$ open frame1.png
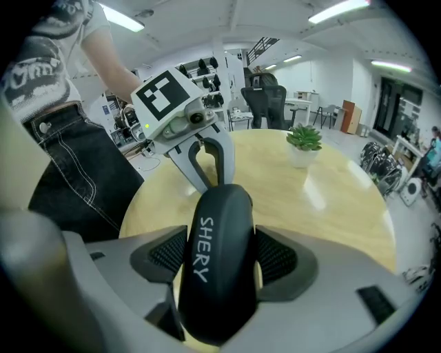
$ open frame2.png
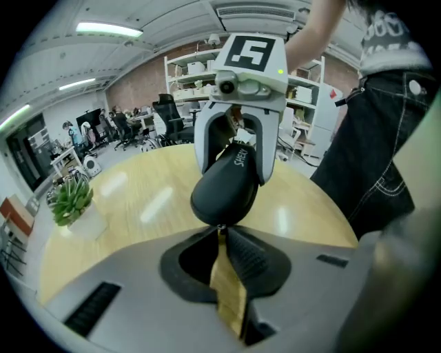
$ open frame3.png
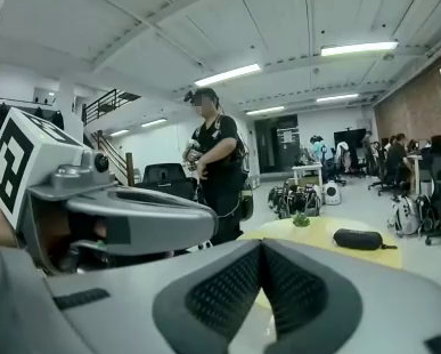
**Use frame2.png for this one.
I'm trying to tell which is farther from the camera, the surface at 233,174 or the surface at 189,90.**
the surface at 189,90

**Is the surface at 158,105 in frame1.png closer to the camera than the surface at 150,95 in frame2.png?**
yep

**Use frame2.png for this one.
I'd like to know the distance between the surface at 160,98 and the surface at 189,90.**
29.7 inches

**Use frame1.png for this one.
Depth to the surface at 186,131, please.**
5.5 inches

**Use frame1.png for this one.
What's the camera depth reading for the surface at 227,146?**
6.0 inches

